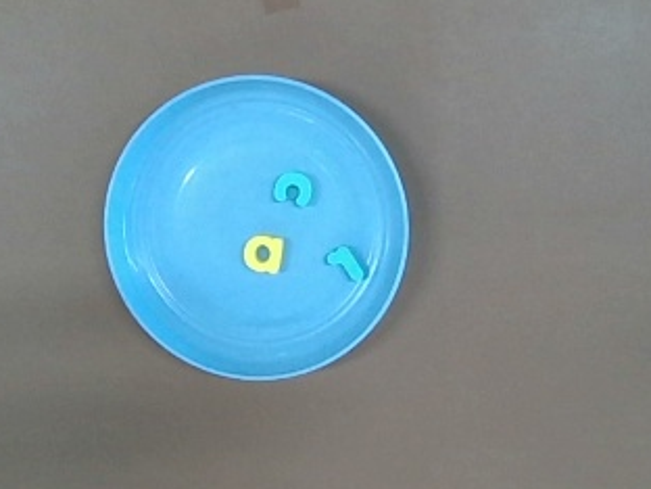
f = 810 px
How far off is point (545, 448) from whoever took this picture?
557 mm

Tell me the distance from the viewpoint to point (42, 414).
571 mm

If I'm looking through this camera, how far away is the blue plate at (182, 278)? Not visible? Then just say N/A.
545 mm

